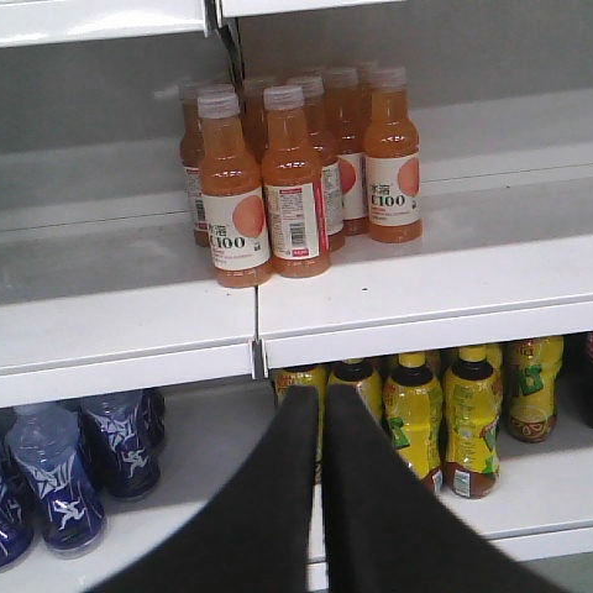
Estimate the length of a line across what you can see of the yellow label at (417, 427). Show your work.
True span ≈ 5.7 cm
Edge pixels: (389, 427), (439, 427)
Apparent span = 439 − 389 = 50 px
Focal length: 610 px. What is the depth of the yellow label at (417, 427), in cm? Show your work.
Depth = focal length × true span ÷ apparent span = 610 × 5.7 ÷ 50 = 69.5 cm
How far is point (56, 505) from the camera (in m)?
0.69
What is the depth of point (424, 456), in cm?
71.8
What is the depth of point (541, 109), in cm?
84.3
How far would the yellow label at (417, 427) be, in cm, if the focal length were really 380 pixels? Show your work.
Depth = focal length × true span ÷ apparent span = 380 × 5.7 ÷ 50 = 43.3 cm
